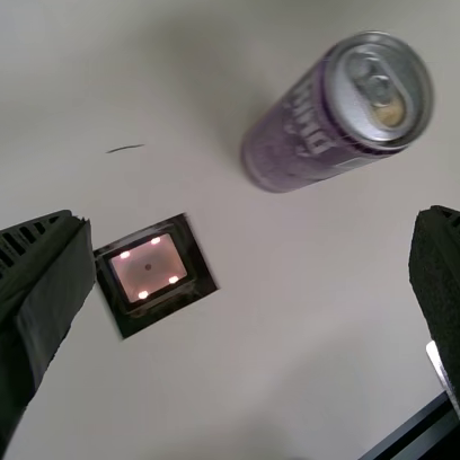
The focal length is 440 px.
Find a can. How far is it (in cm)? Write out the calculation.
Location: (310, 127)
Endpoints: (298, 82), (377, 161)
Size in the image = √((377 − 298)² + (161 − 82)²) = 112 px
Real size ≈ 5.6 cm
Distance = focal length × real size / size in the image = 440 × 5.6 / 112 = 22.0 cm
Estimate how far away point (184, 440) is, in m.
0.289
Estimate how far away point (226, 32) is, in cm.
33.4
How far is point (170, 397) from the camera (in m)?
0.289
